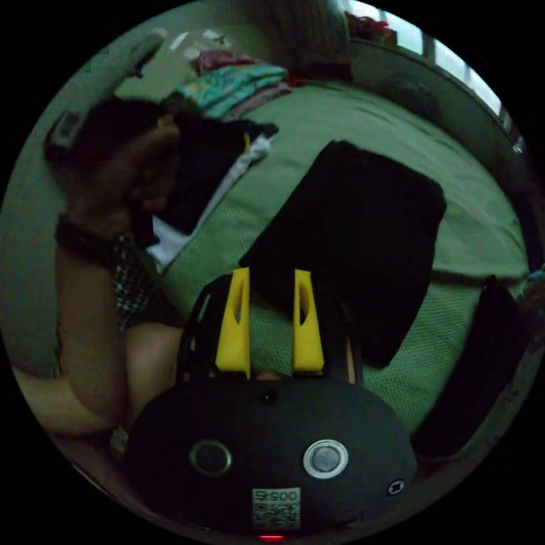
Q1. Which is more close to camera, the spot at pixel 327,258 or the spot at pixel 284,160?
[A] the spot at pixel 327,258
[B] the spot at pixel 284,160
A1. A

Q2. Range to the spot at pixel 147,288?
[A] 1245 millimetres
[B] 575 millimetres
[C] 1833 millimetres
[D] 846 millimetres
A2. B

Q3. Estimate depth: the spot at pixel 153,272.
[A] 169 millimetres
[B] 333 millimetres
[C] 86 millimetres
[D] 44 millimetres
A3. B

Q4. Estimate the distance from the camera to the spot at pixel 312,360.
[A] 62 millimetres
[B] 38 millimetres
A4. A

